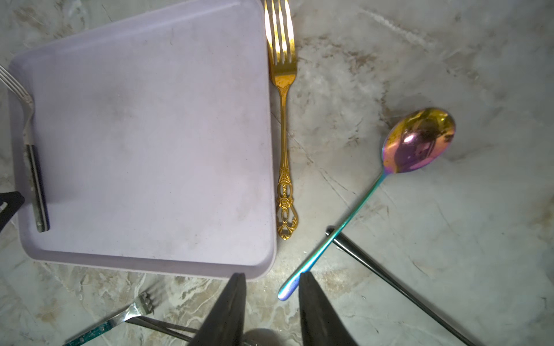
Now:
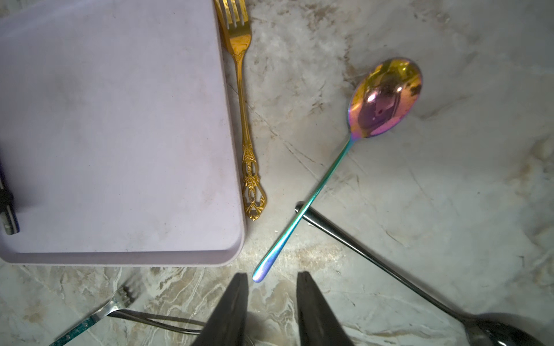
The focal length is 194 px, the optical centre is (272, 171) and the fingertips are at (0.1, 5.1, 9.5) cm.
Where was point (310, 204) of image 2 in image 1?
[340, 230]
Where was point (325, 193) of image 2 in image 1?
[355, 220]
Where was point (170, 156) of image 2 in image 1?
[208, 172]
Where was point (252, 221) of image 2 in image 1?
[283, 240]
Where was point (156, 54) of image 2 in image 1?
[206, 80]
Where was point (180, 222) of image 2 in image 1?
[211, 234]
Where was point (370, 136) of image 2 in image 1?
[402, 171]
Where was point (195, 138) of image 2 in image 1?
[235, 157]
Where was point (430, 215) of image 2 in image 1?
[456, 250]
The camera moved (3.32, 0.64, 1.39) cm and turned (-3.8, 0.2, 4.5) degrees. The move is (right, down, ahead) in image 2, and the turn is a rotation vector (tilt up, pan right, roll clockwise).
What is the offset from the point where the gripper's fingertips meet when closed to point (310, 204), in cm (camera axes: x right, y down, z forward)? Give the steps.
Match in image 1: (340, 230)
Lens distortion: small
Without the rotation = (340, 230) rotated by (3.8, -0.2, -4.5) degrees = (342, 211)
Parallax in x = 342 − 310 = 32 px
Pixels from centre = 342 − 272 = 70 px
Depth = (focal length × move right − pixels from centre × move ahead) / parallax = (194 × 3.32 − 70 × 1.39) / 32 = (644.08 − 97.3) / 32 = 546.78 / 32 = 17.1 cm
Right of the camera ≈ 3.3 cm
Down from the camera ≈ 2.7 cm
From the fingertips = (right, down, depth) − fingertips = (3.3, 2.7, 17.1) − (0.1, 5.1, 9.5) = (3.2, -2.4, 7.6) cm
If I closed now, would that point be between the fingertips? no
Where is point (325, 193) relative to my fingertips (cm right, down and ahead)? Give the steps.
Match in image 1: (355, 220)
Lens distortion: small
Without the rotation = (355, 220) rotated by (3.8, -0.2, -4.5) degrees = (356, 200)
Parallax in x = 356 − 325 = 31 px
Pixels from centre = 356 − 272 = 84 px
Depth = (focal length × move right − pixels from centre × move ahead) / parallax = (194 × 3.32 − 84 × 1.39) / 31 = (644.08 − 116.76) / 31 = 527.32 / 31 = 17.0 cm
Right of the camera = (x − centre x) × depth / focal length = (325 − 272) × 17.0 / 194 = 4.6 cm
Down from the camera = (y − centre y) × depth / focal length = (193 − 171) × 17.0 / 194 = 1.9 cm
From the fingertips = (right, down, depth) − fingertips = (4.6, 1.9, 17.0) − (0.1, 5.1, 9.5) = (4.5, -3.2, 7.5) cm
If I closed now, would that point be between the fingertips? no
